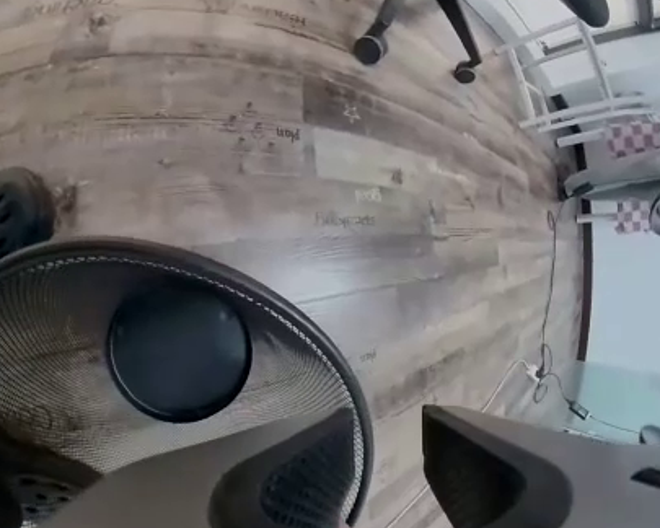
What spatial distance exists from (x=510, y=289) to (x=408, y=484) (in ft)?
2.426

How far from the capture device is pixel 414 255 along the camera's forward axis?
0.500 meters

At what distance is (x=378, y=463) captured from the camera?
1.449ft

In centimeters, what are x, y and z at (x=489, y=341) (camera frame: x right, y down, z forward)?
(51.0, 24.8, 65.9)

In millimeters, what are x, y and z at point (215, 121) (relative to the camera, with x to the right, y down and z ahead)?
(-168, -203, 330)

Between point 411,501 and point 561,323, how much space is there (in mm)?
1522

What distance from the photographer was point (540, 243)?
91.5 centimetres

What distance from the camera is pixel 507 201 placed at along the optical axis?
731 millimetres

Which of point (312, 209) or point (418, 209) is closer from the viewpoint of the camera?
point (312, 209)

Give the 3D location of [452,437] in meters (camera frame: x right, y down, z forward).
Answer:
(0.039, 0.060, 0.064)

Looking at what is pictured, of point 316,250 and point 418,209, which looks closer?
point 316,250

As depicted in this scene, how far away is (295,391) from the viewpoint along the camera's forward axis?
366mm

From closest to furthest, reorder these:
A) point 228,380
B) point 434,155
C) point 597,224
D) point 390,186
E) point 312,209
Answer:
point 228,380 → point 312,209 → point 390,186 → point 434,155 → point 597,224

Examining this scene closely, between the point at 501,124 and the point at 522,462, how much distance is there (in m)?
1.093

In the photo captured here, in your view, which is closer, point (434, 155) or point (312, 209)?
point (312, 209)

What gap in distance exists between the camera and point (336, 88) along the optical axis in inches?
16.53

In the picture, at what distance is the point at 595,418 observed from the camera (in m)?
1.304

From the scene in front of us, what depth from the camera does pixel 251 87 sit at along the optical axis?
0.351 meters

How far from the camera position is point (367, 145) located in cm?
45.0

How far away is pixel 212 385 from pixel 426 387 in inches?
18.04

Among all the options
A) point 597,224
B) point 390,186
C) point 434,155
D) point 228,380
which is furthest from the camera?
point 597,224

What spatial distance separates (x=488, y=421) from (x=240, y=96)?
45.9 centimetres

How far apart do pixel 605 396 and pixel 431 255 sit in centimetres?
288.1
